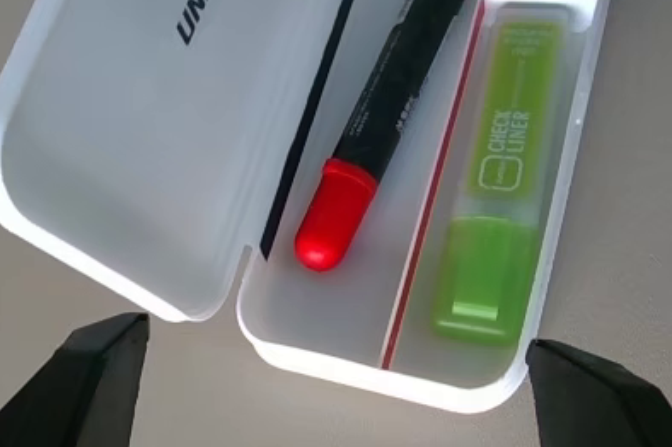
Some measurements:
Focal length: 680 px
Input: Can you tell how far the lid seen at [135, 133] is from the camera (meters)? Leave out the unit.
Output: 0.176
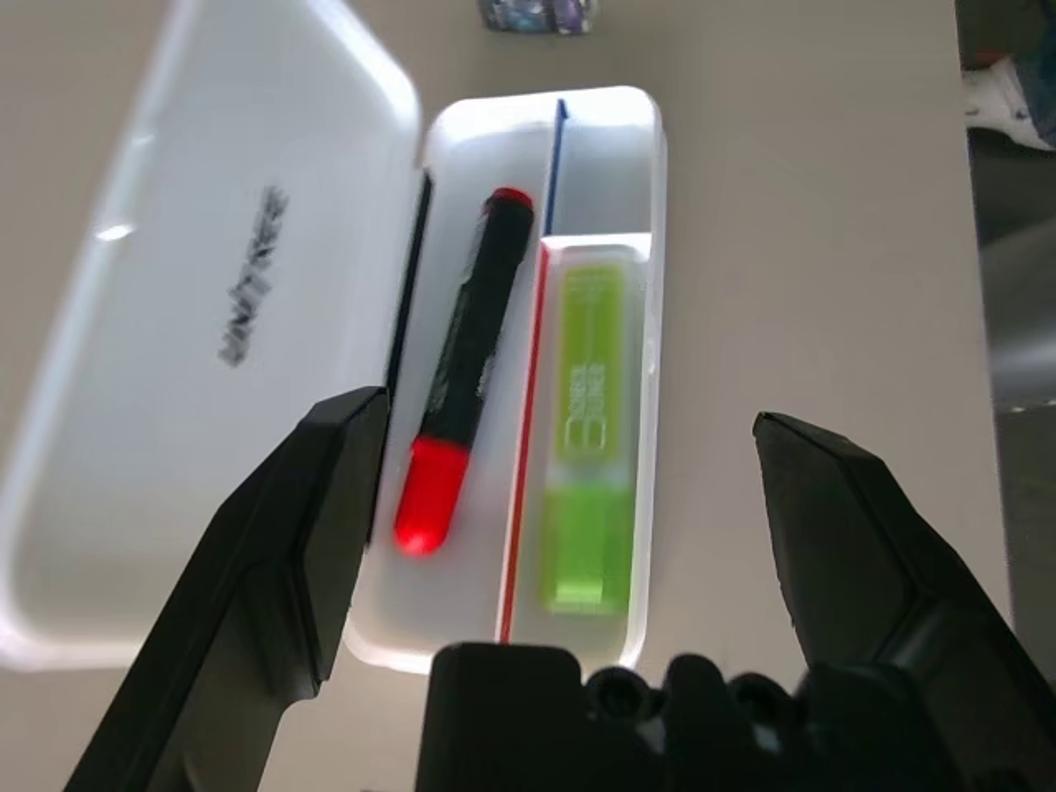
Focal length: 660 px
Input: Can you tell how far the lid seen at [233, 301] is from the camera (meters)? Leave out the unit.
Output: 0.173
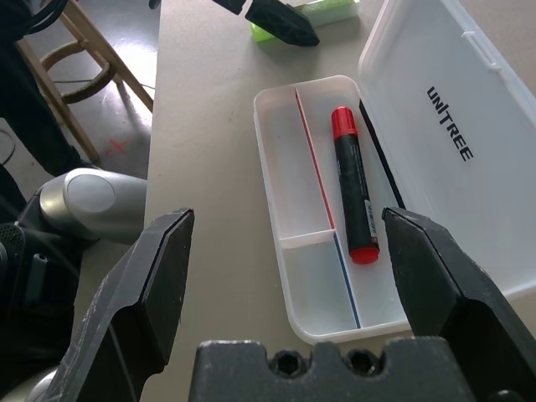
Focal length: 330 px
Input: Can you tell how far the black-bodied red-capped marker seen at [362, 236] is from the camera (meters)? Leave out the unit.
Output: 0.205
